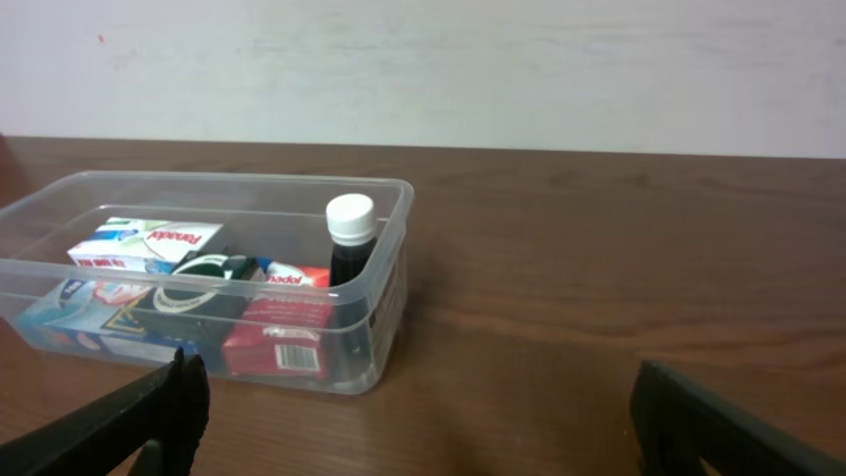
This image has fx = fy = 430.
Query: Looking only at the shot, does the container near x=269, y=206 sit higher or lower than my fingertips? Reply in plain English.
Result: The container near x=269, y=206 is higher in the shot.
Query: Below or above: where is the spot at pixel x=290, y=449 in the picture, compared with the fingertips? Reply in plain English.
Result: In the picture, the spot at pixel x=290, y=449 is below the fingertips.
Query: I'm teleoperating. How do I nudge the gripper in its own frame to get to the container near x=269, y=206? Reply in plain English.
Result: Measured from the fingertips in the gripper's own frame, the container near x=269, y=206 lies 4.9 in left, 2.1 in down and 10.1 in forward.
